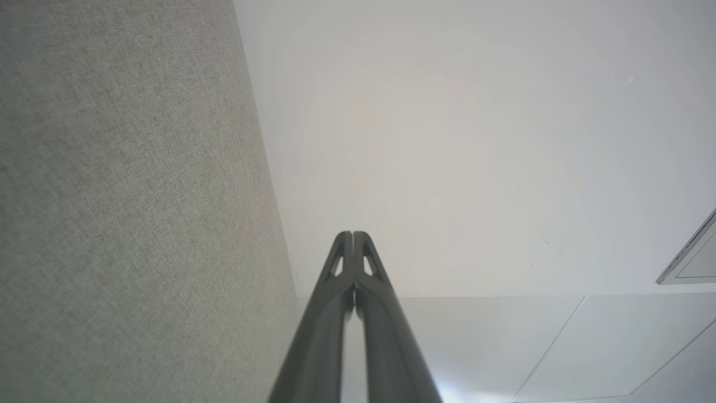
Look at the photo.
Prompt: If you measured from the camera, would pixel (184, 254) or pixel (129, 89) be closer?
Response: pixel (129, 89)

Prompt: Estimate how far from the lens pixel (141, 359) is. Measure in cm. Leave out the unit.
Response: 14.2

Prompt: What's the camera's distance to pixel (98, 195)? Measure in cm. Leave out the unit.
Response: 12.5

Prompt: Pixel (181, 351) or pixel (83, 333): which one is farther away from the camera?
Response: pixel (181, 351)

Prompt: Is pixel (128, 200) at less than 20 cm from the camera? Reply YES or NO.
Response: YES

